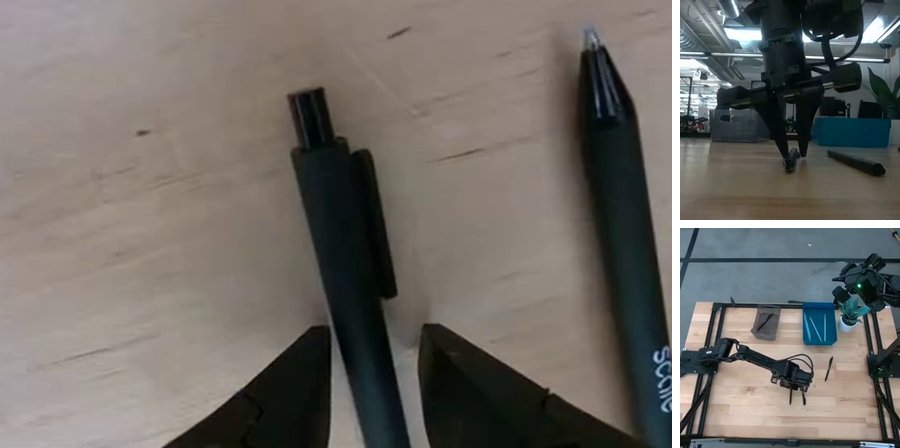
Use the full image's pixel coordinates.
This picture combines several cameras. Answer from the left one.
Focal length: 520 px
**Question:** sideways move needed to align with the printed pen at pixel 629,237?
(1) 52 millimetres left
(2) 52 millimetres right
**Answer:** 2

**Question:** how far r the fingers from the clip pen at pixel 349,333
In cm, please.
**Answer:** 1.2 centimetres

